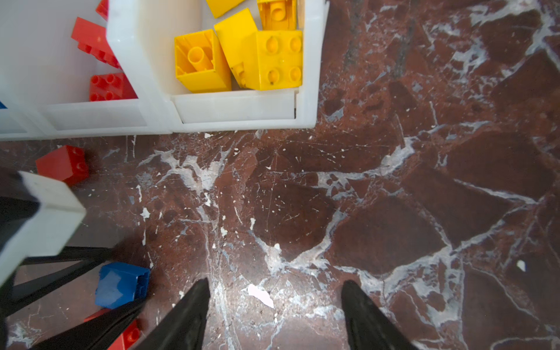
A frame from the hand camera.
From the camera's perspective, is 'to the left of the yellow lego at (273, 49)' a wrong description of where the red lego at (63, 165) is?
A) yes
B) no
B) no

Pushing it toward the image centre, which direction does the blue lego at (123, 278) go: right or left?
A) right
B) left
A) right

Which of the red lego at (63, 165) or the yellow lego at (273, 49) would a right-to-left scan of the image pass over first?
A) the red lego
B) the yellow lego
B) the yellow lego

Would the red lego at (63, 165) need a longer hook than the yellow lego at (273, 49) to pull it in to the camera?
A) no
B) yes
B) yes

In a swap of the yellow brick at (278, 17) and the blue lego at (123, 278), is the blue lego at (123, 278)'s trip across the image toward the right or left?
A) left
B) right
B) right

